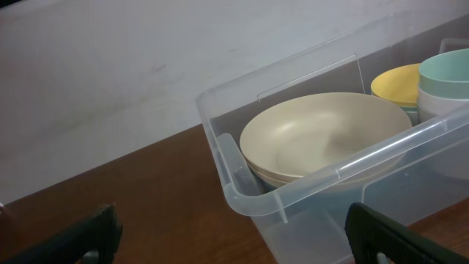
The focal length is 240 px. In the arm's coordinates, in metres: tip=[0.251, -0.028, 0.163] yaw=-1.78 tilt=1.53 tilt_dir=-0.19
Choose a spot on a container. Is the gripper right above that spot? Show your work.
Container: at (297, 213)
Spot straight below the gripper: below the image
Gap right in the image ≈ 0.024 m
Gap up in the image ≈ 0.075 m
Image right, in the arm's axes = (cos(yaw), sin(yaw)) = (cos(-1.78), sin(-1.78)) = (-0.208, -0.978)
Image up, in the arm's axes = (-sin(yaw), cos(yaw)) = (0.978, -0.208)
Move = gap right * image right + gap up * image up = 0.024 * (-0.208, -0.978) + 0.075 * (0.978, -0.208) = (0.068, -0.039) m
Goal = tip + move = (0.251, -0.028) + (0.068, -0.039) = (0.319, -0.067) m
Length of the move = sqrt(0.068^2 + (-0.039)^2) = 0.078 m
Lined up (within 0.02 m)? 0.078 >= 0.02, so no
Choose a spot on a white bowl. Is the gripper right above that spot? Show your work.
White bowl: at (318, 127)
Spot straight below the gripper: below the image
Gap right in the image ≈ 0.093 m
Gap up in the image ≈ 0.271 m
Image right, in the arm's axes = (cos(yaw), sin(yaw)) = (cos(-1.78), sin(-1.78)) = (-0.208, -0.978)
Image up, in the arm's axes = (-sin(yaw), cos(yaw)) = (0.978, -0.208)
Move = gap right * image right + gap up * image up = 0.093 * (-0.208, -0.978) + 0.271 * (0.978, -0.208) = (0.246, -0.147) m
Goal = tip + move = (0.251, -0.028) + (0.246, -0.147) = (0.497, -0.175) m
Length of the move = sqrt(0.246^2 + (-0.147)^2) = 0.287 m
Lined up (within 0.02 m)? 0.287 >= 0.02, so no
